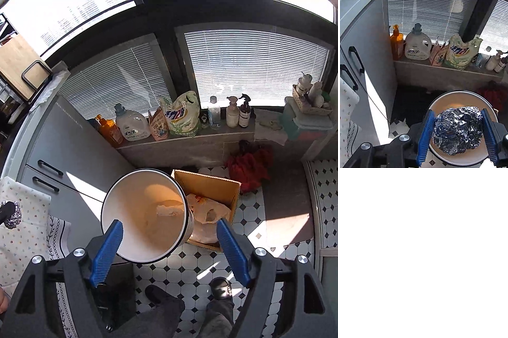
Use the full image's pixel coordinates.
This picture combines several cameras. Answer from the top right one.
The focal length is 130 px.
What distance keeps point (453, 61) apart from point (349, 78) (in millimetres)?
617

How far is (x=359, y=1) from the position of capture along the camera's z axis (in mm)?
274

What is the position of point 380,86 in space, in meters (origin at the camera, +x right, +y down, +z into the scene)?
(-0.222, 0.014, 0.654)

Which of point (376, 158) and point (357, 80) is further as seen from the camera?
point (357, 80)

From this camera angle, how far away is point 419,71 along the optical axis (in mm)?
927

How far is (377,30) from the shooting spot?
1.590 feet

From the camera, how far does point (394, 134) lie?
3.247 feet

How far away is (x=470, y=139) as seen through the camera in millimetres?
108

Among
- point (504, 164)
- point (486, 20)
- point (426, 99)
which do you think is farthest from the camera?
point (426, 99)

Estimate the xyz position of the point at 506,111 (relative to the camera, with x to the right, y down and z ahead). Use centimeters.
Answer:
(79.4, 28.0, 111.9)

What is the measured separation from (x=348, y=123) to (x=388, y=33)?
1.569ft

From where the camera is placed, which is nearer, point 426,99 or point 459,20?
point 459,20

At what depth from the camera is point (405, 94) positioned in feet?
3.656

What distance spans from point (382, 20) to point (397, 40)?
235 mm

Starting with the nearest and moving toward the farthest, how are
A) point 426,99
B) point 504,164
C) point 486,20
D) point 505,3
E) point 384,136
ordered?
point 504,164
point 505,3
point 486,20
point 384,136
point 426,99

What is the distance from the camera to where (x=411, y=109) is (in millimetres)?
1073

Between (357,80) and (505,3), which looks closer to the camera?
(357,80)

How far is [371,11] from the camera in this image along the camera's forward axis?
37.8 cm

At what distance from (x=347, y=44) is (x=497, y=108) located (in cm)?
109.2

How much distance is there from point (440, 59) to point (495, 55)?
14.37 inches

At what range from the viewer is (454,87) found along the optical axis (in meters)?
1.083

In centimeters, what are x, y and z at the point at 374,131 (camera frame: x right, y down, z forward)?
(-25.3, 22.7, 60.5)

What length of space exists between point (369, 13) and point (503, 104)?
1.322m
